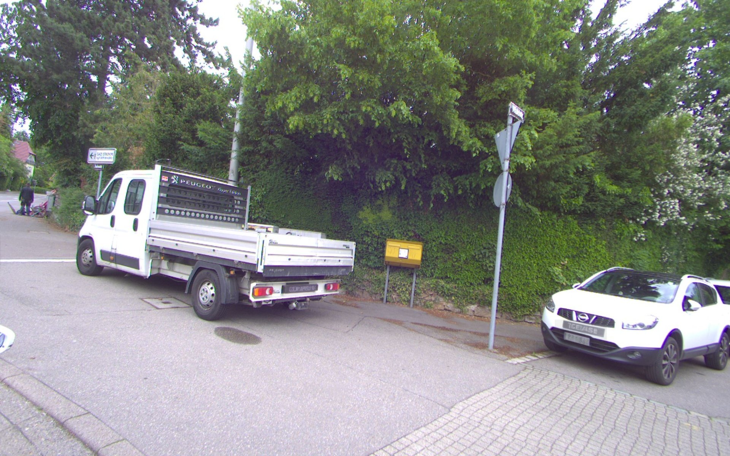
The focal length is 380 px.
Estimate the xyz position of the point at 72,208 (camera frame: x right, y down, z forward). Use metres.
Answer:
(-12.00, -1.17, 15.28)

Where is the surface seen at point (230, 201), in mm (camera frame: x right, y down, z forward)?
(-2812, -724, 7724)

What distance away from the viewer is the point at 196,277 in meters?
5.71

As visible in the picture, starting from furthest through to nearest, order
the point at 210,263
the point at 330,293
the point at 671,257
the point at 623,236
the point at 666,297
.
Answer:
the point at 671,257 > the point at 623,236 > the point at 666,297 > the point at 330,293 > the point at 210,263

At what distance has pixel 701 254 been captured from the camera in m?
11.5

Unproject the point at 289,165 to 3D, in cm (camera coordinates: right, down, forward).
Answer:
(-192, -173, 932)

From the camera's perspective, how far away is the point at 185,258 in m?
5.79

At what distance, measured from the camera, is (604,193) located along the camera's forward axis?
8.92m

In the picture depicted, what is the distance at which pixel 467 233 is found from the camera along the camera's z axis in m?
8.89

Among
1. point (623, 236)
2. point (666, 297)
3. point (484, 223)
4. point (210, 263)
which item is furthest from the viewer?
point (623, 236)

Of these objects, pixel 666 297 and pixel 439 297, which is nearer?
pixel 666 297

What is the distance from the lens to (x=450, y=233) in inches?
349

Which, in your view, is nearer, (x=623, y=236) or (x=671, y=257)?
(x=623, y=236)

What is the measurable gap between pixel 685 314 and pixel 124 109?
53.3ft

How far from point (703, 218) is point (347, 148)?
31.7 feet

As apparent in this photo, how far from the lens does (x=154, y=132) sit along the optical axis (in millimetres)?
11251

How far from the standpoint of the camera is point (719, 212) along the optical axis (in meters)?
11.1

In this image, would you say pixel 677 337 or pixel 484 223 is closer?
pixel 677 337

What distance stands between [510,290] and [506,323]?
75 centimetres

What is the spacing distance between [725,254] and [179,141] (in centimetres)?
1890

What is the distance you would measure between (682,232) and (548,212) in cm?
519

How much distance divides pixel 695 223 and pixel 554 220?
4.64 meters

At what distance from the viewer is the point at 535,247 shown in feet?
29.1
